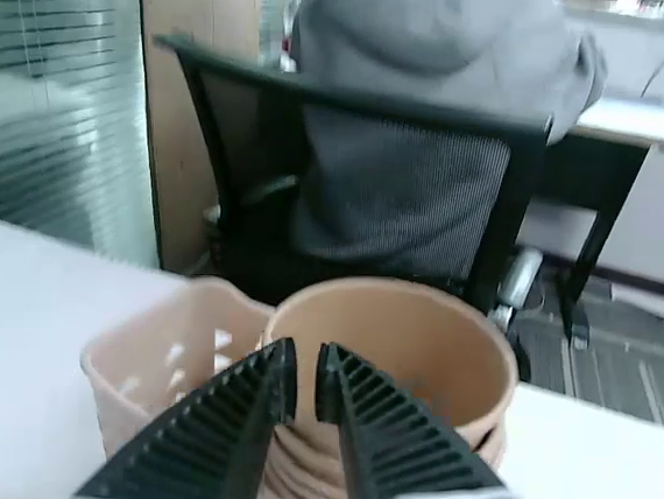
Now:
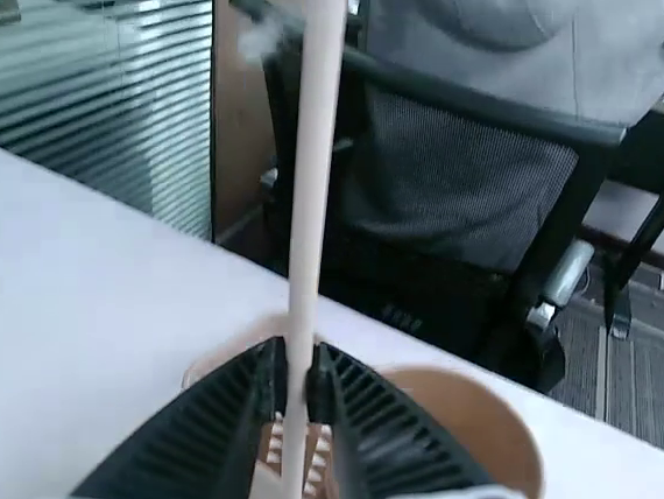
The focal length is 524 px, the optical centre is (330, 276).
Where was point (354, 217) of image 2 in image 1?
[306, 245]
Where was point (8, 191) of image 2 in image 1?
out of view
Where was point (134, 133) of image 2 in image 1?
[70, 186]
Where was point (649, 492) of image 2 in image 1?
[637, 468]
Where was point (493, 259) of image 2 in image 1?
[446, 268]
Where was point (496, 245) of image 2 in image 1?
[448, 254]
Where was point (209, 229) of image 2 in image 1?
hidden
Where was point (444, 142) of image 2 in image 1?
[383, 155]
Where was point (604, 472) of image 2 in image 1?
[587, 454]
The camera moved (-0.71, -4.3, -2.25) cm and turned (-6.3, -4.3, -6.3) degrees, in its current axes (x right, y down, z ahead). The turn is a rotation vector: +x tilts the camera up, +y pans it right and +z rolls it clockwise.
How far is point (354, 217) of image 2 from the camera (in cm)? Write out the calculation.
In image 1: (306, 245)
Lens distortion: small
Corrected for the turn = (306, 245) rotated by (6.3, 4.3, 6.3) degrees = (352, 186)
Shift in y = 186 − 217 = -31 px
Pixels from centre = 186 − 276 = -90 px
Depth = (focal length × move down − pixels from centre × move ahead) ÷ shift = (524 × (-4.3) − (-90) × (-2.25)) ÷ (-31) = (-2253.2 − 202.5) ÷ (-31) = -2455.7 ÷ (-31) = 79.2 cm
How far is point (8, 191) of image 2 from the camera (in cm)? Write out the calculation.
In image 1: out of view, so can't triangulate
Estimated depth ≈ 56.8 cm
